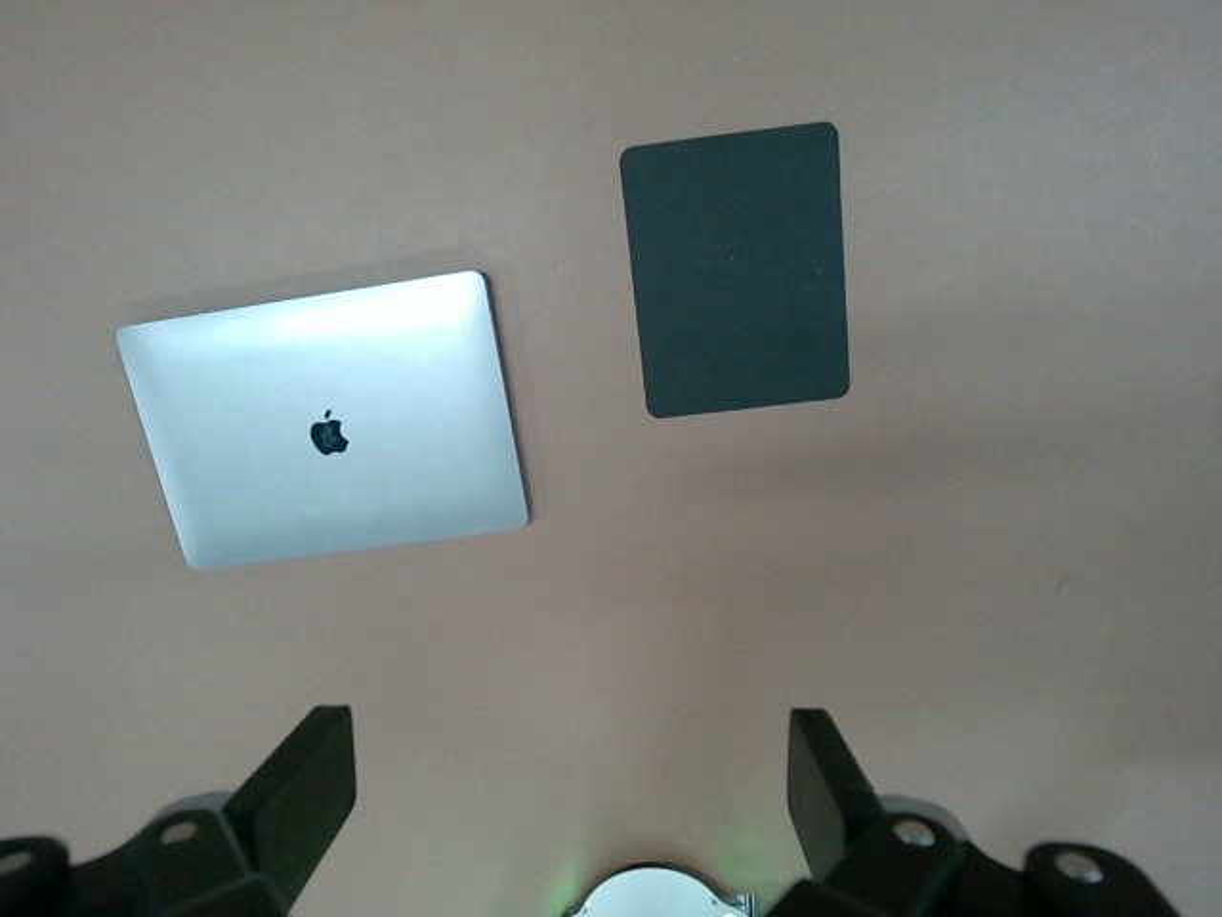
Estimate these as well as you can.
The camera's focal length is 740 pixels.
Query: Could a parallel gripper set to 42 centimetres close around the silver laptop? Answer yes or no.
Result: yes
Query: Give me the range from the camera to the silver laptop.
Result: roughly 60.4 centimetres
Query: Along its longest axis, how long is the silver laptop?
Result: roughly 30.4 centimetres
